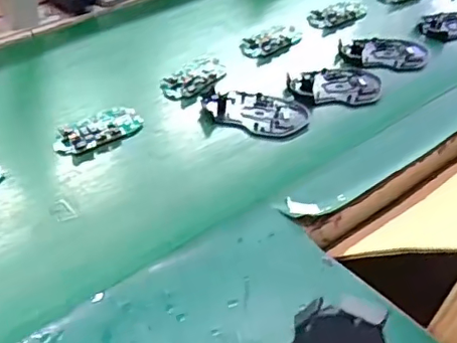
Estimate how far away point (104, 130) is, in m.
0.595
